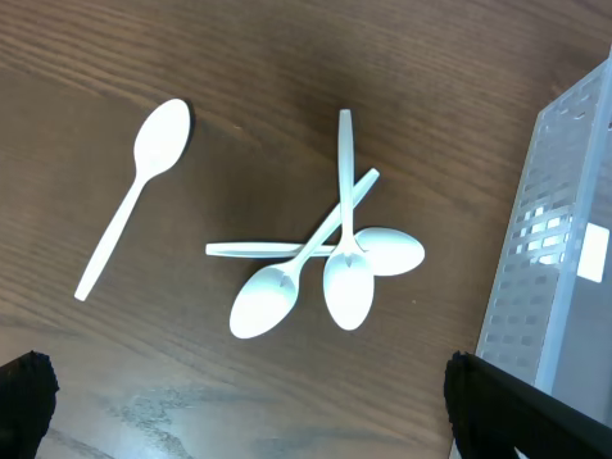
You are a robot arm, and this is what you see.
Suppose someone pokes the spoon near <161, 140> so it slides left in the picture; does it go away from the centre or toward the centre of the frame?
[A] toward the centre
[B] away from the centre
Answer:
[B]
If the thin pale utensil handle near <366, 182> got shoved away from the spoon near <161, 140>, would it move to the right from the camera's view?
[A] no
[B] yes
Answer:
[B]
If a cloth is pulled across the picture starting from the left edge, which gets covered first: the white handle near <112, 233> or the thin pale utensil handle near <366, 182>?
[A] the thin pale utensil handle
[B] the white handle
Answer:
[B]
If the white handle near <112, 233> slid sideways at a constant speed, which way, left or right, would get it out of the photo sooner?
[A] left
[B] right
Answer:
[A]
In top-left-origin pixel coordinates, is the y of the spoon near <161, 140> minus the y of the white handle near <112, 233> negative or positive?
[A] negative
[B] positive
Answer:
[A]
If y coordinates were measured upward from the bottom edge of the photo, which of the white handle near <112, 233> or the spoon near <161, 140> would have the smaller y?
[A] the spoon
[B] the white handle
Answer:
[B]
